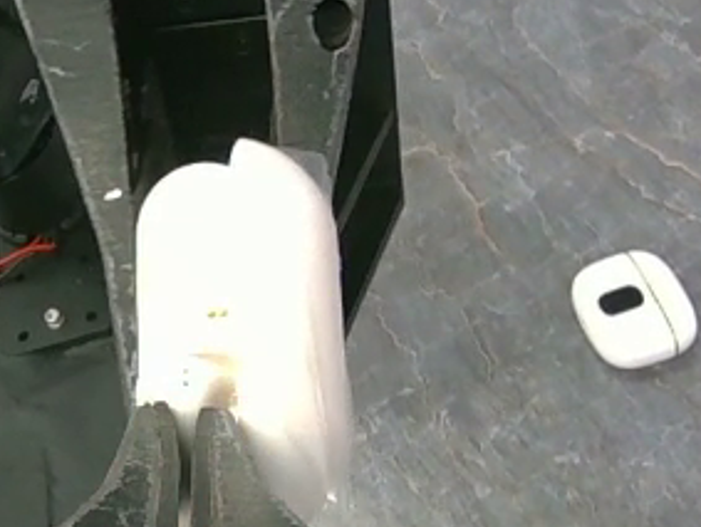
Prompt: what depth is pixel column 489, row 159 at
a) 1143 mm b) 2464 mm c) 530 mm
Response: c

Prompt: From this vantage point, how far off is pixel column 33, row 510?
a) 283 mm b) 458 mm c) 743 mm
Response: b

Prompt: For this photo, is pixel column 570, row 87 or pixel column 196, row 65 closer to the camera?
a) pixel column 570, row 87 b) pixel column 196, row 65
Response: b

Prompt: If I'm looking through this camera, how far away is pixel column 496, row 315?
a) 1048 mm b) 710 mm c) 480 mm
Response: c

Prompt: how about pixel column 442, row 211, is it farther than 270 mm from the camera
a) Yes b) No
Response: a

Prompt: Give the depth of pixel column 219, row 211 relative to the camera.
a) 161 mm b) 337 mm
Response: a

Prompt: What is the Euclidean distance between pixel column 570, row 87 and pixel column 219, row 211?
a) 417 mm b) 231 mm
Response: a

